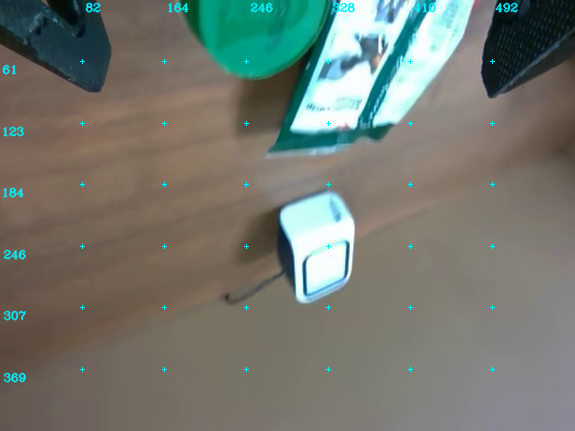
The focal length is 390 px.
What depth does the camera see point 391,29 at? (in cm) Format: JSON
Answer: {"estimate_cm": 27.1}
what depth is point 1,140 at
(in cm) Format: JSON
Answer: {"estimate_cm": 24.6}
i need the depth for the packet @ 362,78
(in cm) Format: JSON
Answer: {"estimate_cm": 29.5}
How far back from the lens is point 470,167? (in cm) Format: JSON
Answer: {"estimate_cm": 71.1}
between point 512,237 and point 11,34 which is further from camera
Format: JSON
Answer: {"estimate": "point 512,237"}
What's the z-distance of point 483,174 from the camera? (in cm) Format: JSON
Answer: {"estimate_cm": 78.4}
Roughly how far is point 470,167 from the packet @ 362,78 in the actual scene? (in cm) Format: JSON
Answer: {"estimate_cm": 50.2}
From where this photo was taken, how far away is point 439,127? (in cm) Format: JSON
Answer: {"estimate_cm": 52.7}
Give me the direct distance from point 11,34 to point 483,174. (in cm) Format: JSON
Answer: {"estimate_cm": 84.8}
